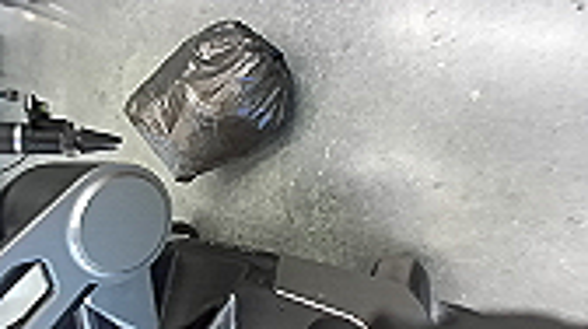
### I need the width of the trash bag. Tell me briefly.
The estimated width of the trash bag is 31.4 cm.

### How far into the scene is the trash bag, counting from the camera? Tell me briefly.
The camera sees the trash bag at a depth of 58.8 cm.

